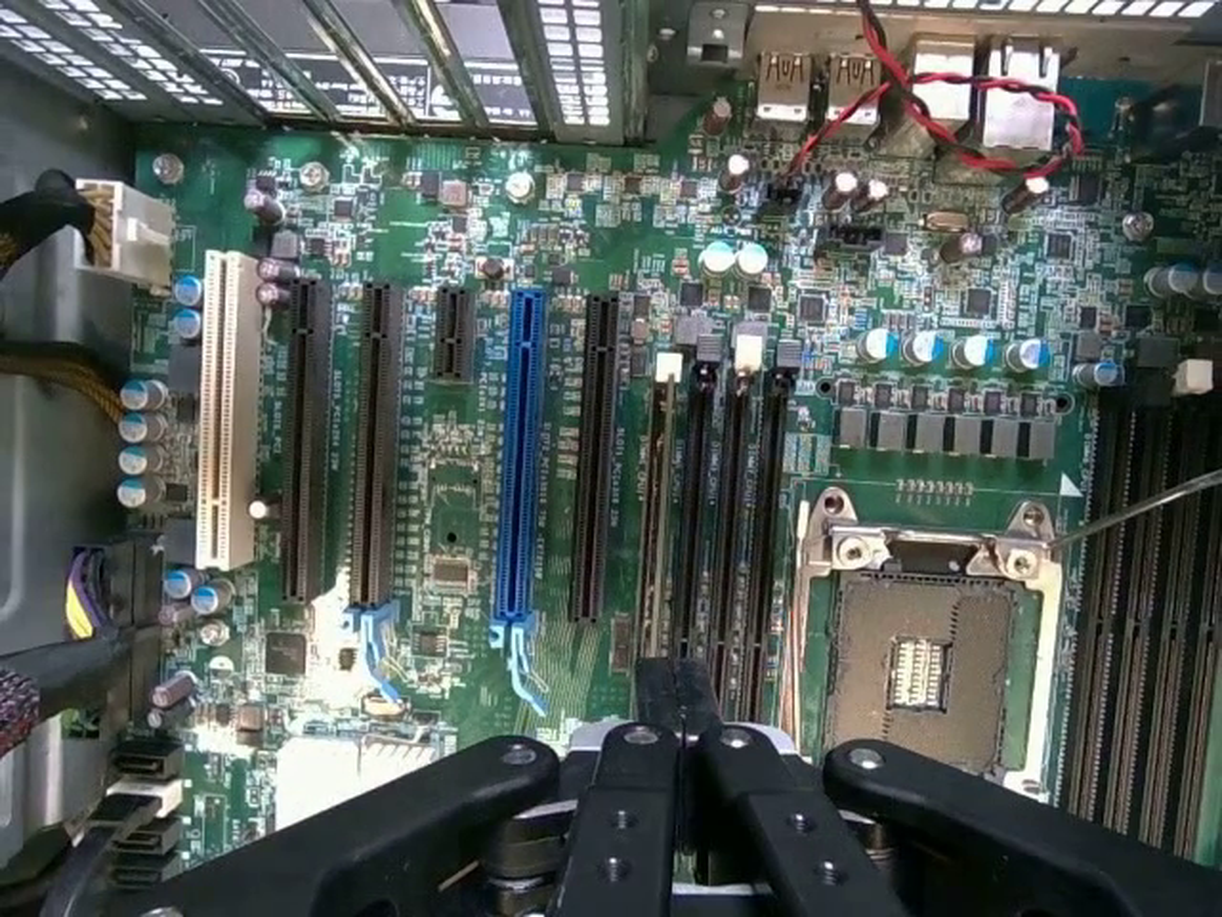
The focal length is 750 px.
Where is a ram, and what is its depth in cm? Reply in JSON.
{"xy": [659, 518], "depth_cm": 20.9}
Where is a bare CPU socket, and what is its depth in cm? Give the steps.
Pixel: (927, 652)
Endpoints: (835, 660), (1004, 678)
Size in the image = √((1004 - 835)² + (678 - 660)²) = 170 px
Real size ≈ 4.8 cm
Depth = focal length · real size / size in the image = 750 · 4.8 / 170 = 21.2 cm
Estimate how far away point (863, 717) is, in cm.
21.2
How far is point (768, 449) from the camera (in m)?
0.207
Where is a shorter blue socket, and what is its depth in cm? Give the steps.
Pixel: (518, 461)
Endpoints: (512, 626), (531, 290)
Size in the image = √((531 - 512)² + (626 - 290)²) = 337 px
Real size ≈ 9.1 cm
Depth = focal length · real size / size in the image = 750 · 9.1 / 337 = 20.3 cm
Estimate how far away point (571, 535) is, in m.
0.211
